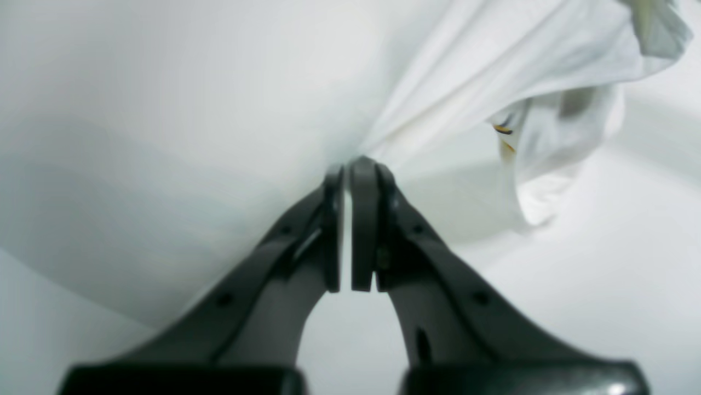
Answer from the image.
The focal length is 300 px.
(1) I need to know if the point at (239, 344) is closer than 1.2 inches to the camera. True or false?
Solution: False
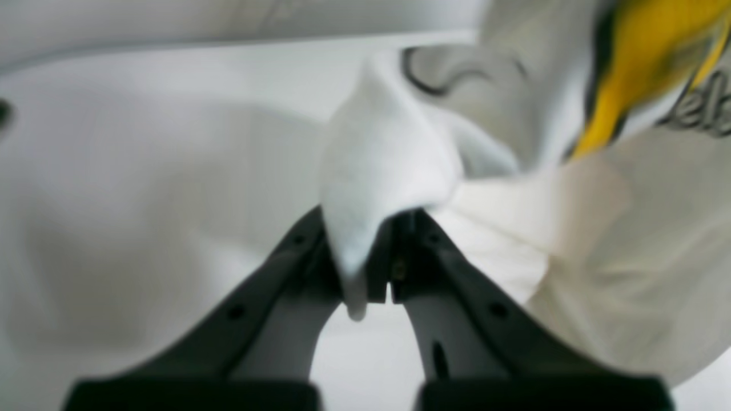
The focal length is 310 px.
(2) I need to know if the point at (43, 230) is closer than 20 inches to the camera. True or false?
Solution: True
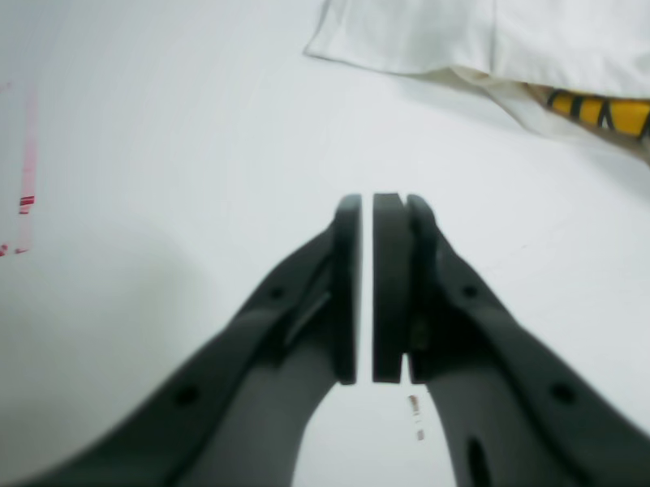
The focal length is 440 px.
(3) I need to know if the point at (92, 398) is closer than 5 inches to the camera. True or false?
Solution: False
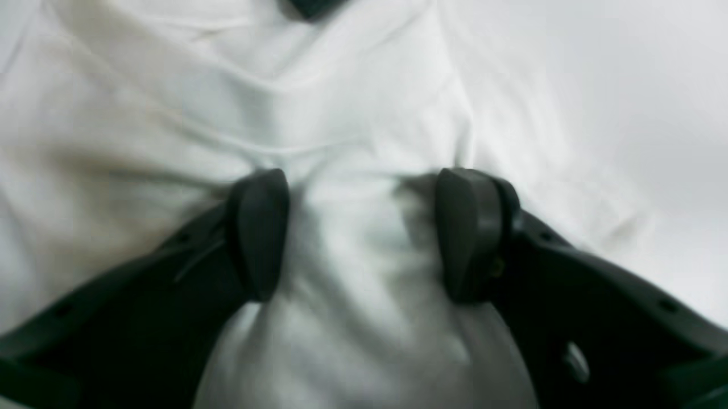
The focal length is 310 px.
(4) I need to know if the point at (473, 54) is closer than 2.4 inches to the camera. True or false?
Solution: False
